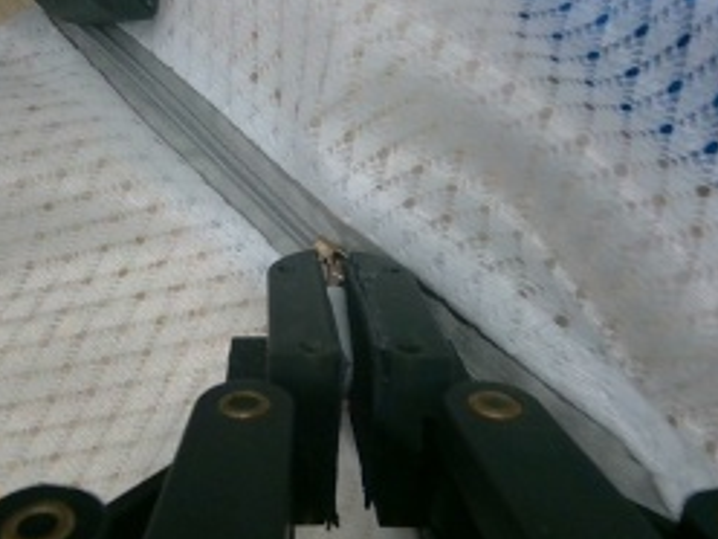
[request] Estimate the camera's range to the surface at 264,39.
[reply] 12.0 cm
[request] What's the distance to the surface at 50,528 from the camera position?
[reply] 5.4 cm
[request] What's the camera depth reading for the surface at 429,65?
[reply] 11.1 cm
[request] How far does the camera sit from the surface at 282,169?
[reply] 11.0 cm
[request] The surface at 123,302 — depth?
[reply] 12.1 cm
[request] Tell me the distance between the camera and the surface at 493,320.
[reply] 9.6 cm
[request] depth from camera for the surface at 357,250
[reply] 10.1 cm
